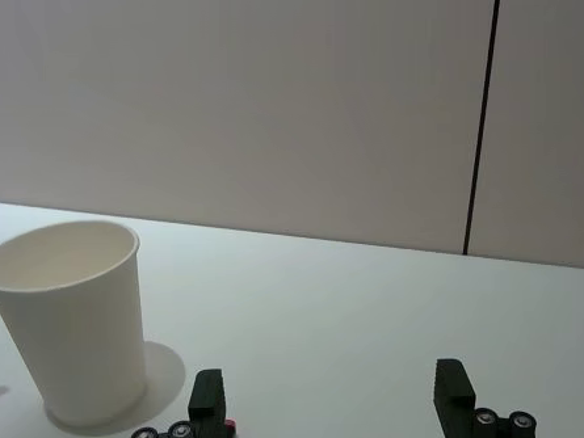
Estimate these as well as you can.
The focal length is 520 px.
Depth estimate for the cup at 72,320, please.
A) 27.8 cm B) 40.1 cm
A)
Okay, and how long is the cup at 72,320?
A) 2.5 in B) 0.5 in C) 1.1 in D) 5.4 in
D)
